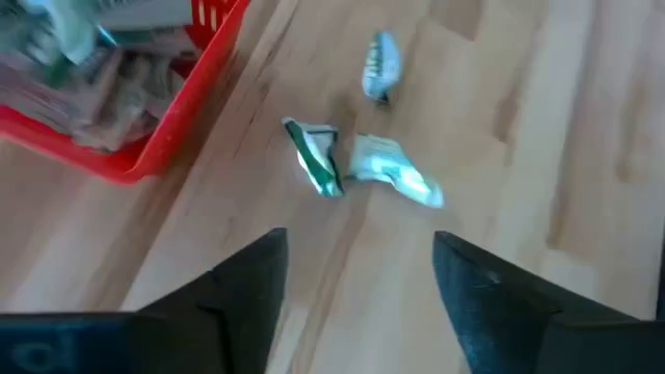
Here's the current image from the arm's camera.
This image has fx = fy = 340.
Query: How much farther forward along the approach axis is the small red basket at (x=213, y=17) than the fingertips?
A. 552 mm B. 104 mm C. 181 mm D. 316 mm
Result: B.
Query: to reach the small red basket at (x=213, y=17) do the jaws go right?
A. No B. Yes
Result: A.
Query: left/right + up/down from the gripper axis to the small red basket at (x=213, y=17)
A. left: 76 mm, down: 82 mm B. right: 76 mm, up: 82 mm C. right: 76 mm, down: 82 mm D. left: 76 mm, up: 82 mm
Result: D.
